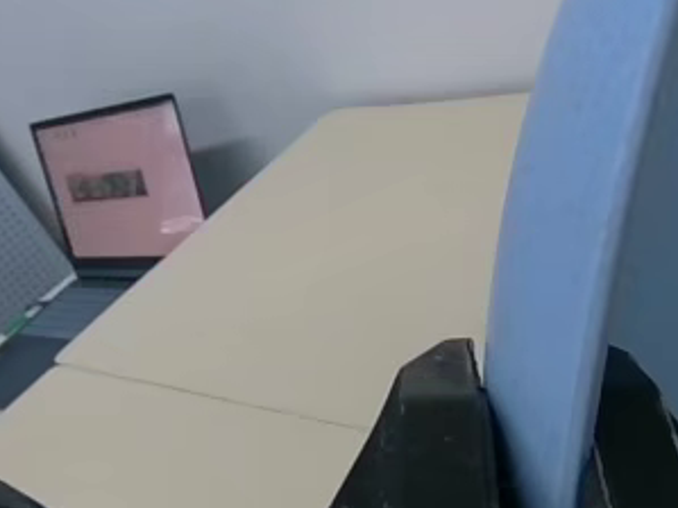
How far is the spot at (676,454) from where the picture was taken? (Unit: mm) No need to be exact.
About 67 millimetres
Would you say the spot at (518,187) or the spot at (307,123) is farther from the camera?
The spot at (307,123)
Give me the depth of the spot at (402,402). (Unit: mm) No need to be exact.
About 73 millimetres
